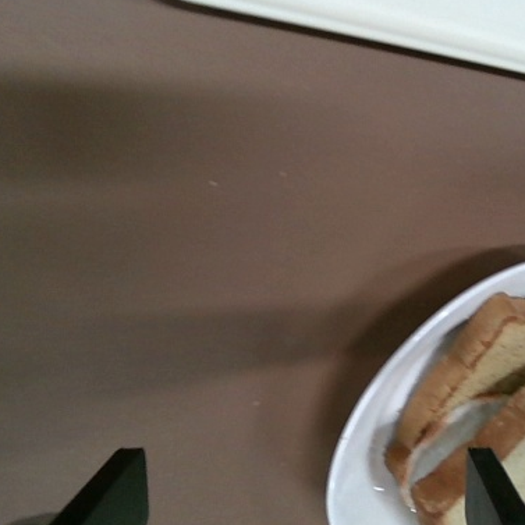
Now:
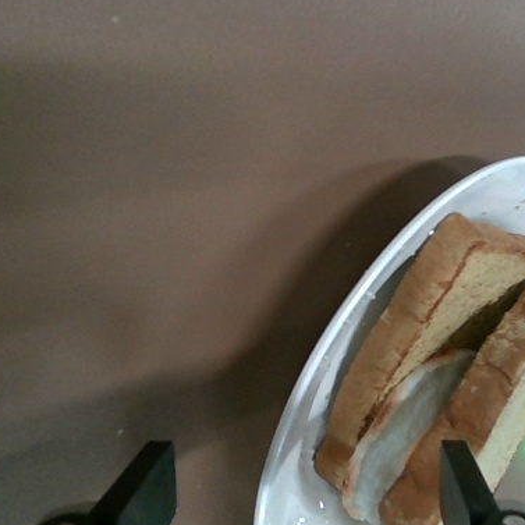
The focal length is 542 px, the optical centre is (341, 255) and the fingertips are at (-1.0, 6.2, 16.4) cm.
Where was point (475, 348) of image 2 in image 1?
[511, 394]
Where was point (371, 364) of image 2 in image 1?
[429, 391]
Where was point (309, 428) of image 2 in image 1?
[381, 431]
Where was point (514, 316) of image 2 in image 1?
out of view
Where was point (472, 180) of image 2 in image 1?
[515, 270]
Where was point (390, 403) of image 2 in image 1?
[441, 423]
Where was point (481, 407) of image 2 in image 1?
[501, 438]
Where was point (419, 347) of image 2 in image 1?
[468, 386]
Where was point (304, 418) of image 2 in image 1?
[375, 420]
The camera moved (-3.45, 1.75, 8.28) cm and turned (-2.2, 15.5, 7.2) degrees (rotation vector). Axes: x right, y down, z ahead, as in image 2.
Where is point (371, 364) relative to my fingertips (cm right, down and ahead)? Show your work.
Same point in image 1: (429, 391)
Lens distortion: small
Corrected for the turn = (429, 391) rotated by (2.2, -15.5, -7.2) degrees = (296, 365)
Parallax in x = 296 − 371 = -75 px
Pixels from centre = 296 − 341 = -45 px
Depth = (focal length × move right − pixels from centre × move ahead) / parallax = (542 × (-3.45) − (-45) × 8.28) / (-75) = (-1869.9 − (-372.6)) / (-75) = -1497.3 / (-75) = 20.0 cm
Right of the camera = (x − centre x) × depth / focal length = (371 − 341) × 20.0 / 542 = 1.1 cm
Down from the camera = (y − centre y) × depth / focal length = (364 − 255) × 20.0 / 542 = 4.0 cm
Offset = (right, down, depth) − fingertips = (1.1, 4.0, 20.0) − (-1.0, 6.2, 16.4) = (2.1, -2.2, 3.6) cm
Would the fingertips close on that exact spot? no
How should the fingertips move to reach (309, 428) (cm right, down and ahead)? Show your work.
Same point in image 1: (381, 431)
Lens distortion: small
Corrected for the turn = (381, 431) rotated by (2.2, -15.5, -7.2) degrees = (254, 413)
Parallax in x = 254 − 309 = -55 px
Pixels from centre = 254 − 341 = -87 px
Depth = (focal length × move right − pixels from centre × move ahead) / parallax = (542 × (-3.45) − (-87) × 8.28) / (-55) = (-1869.9 − (-720.36)) / (-55) = -1149.54 / (-55) = 20.9 cm
Right of the camera = (x − centre x) × depth / focal length = (309 − 341) × 20.9 / 542 = -1.2 cm
Down from the camera = (y − centre y) × depth / focal length = (428 − 255) × 20.9 / 542 = 6.7 cm
Offset = (right, down, depth) − fingertips = (-1.2, 6.7, 20.9) − (-1.0, 6.2, 16.4) = (-0.2, 0.5, 4.5) cm
Would the fingertips close on that exact spot? no
